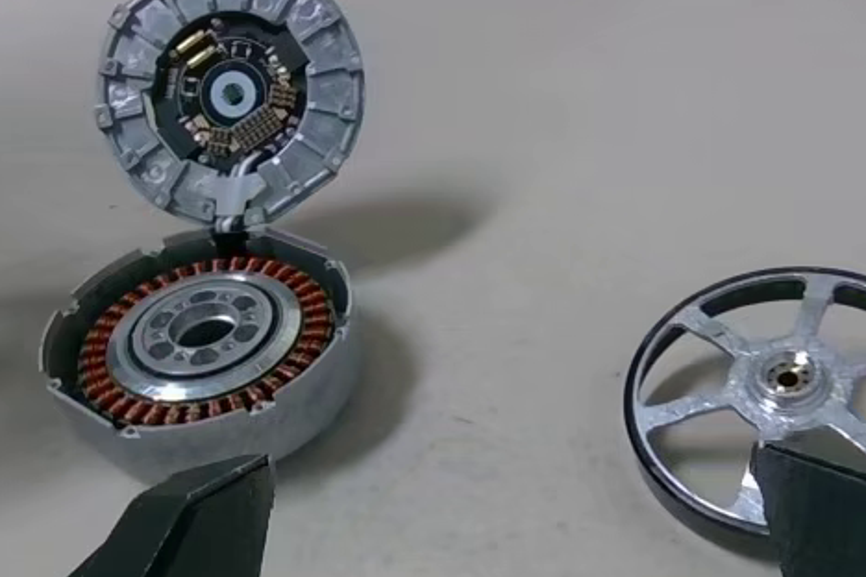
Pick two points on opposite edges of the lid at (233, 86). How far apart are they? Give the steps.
Actual size ~ 8.9 cm
Opposite edges: (124, 169), (338, 7)
Size in the image = sqrt((338 - 124)**2 + (169 - 7)**2) = 268 px
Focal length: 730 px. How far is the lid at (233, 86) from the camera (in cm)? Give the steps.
Distance from the camera = focal length * actual size / size in the image = 730 * 8.9 / 268 = 24.2 cm
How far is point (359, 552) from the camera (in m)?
0.198
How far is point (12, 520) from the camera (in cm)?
21.6
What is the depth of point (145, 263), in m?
0.238
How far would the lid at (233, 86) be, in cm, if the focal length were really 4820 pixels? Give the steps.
Distance from the camera = focal length * actual size / size in the image = 4820 * 8.9 / 268 = 160.1 cm
